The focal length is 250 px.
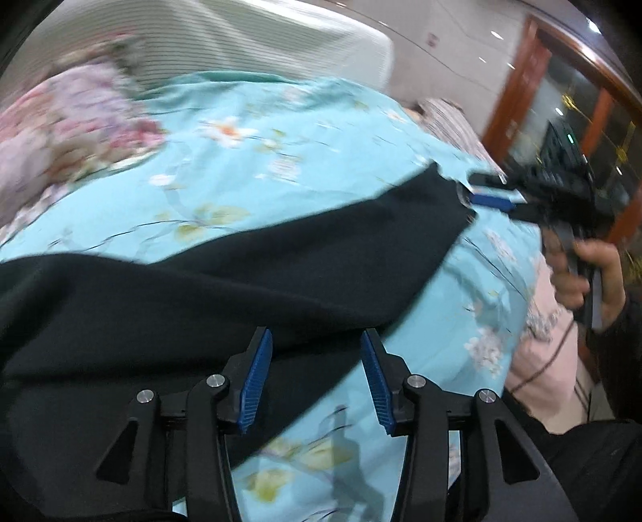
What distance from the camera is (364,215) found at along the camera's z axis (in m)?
0.261

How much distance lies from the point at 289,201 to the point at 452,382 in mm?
259

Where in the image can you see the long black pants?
(225, 281)

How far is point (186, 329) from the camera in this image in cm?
13.7

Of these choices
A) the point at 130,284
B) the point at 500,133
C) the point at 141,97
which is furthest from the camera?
the point at 500,133

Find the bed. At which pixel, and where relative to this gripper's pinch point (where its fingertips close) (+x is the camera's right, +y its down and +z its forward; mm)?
(281,152), offset (-56, -223, 233)

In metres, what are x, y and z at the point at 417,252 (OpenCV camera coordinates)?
(0.112, -0.019, 0.256)

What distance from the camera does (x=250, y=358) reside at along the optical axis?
0.292 ft

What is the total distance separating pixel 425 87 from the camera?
1229mm

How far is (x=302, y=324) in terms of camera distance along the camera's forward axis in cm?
16.4

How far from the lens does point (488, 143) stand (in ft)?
5.018

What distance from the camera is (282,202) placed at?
0.282m

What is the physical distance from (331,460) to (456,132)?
1.711 meters

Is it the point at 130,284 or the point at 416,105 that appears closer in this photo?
the point at 130,284

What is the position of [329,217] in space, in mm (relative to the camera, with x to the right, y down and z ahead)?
(13, -52, 241)

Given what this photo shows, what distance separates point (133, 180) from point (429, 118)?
1620mm

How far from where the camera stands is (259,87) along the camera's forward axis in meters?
0.450

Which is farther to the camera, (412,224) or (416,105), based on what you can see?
(416,105)

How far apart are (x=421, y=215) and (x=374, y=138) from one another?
0.272 meters
